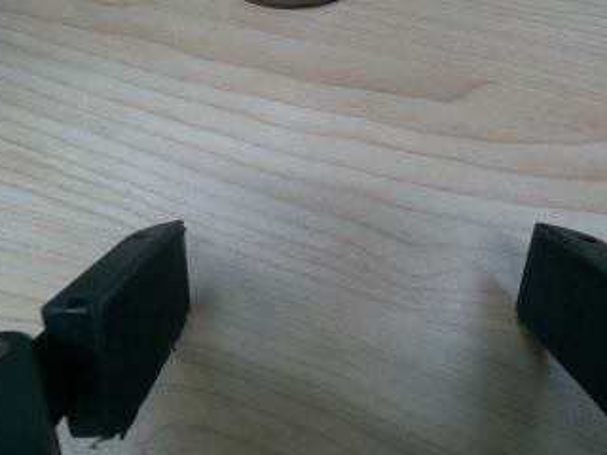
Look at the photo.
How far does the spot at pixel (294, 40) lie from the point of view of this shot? about 14.7 centimeters
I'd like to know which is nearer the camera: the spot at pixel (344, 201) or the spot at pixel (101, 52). the spot at pixel (344, 201)
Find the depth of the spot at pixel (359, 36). about 14.7 centimeters
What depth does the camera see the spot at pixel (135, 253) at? about 7.4 centimeters
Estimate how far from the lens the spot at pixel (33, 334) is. about 10.2 centimeters
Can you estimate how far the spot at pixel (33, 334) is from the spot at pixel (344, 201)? about 8.6 centimeters
